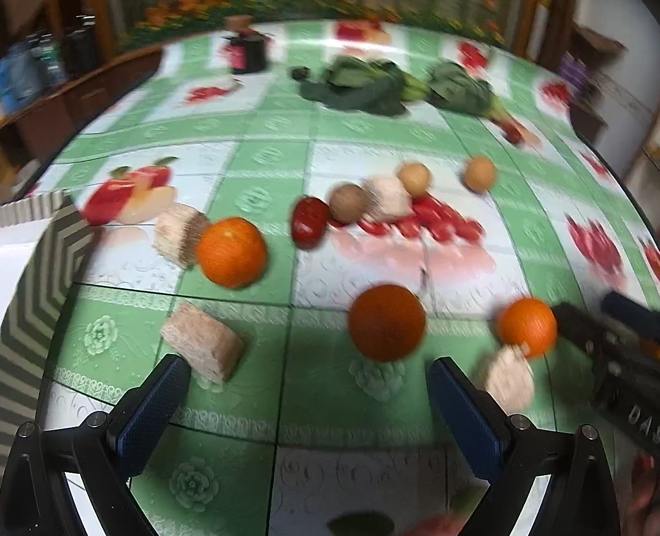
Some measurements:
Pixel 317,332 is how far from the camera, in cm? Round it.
12 centimetres

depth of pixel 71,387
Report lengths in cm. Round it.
9 centimetres

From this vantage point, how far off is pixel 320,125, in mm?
228 millimetres

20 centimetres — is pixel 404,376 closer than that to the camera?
yep

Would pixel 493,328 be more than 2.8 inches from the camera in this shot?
yep

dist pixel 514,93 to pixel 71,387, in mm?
658 millimetres

